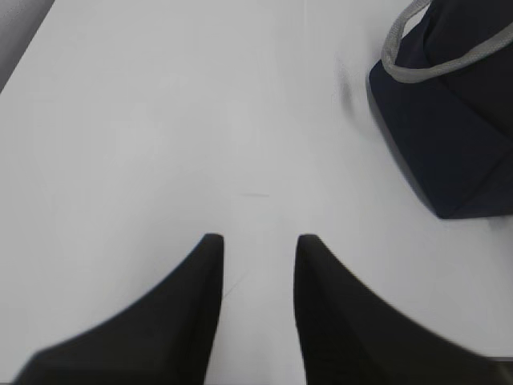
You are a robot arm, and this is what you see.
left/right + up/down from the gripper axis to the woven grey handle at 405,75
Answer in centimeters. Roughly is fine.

Move the gripper 14 centimeters right and 3 centimeters up.

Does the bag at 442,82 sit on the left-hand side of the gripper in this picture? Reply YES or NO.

NO

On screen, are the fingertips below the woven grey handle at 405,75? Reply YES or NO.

YES.

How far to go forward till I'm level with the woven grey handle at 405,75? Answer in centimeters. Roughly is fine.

30 centimeters along the approach axis.

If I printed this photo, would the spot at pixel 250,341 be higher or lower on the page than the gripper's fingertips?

In the photo, the spot at pixel 250,341 appears lower than the gripper's fingertips.

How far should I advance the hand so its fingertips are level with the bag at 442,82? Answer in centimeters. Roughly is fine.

I'd say 28 centimeters.

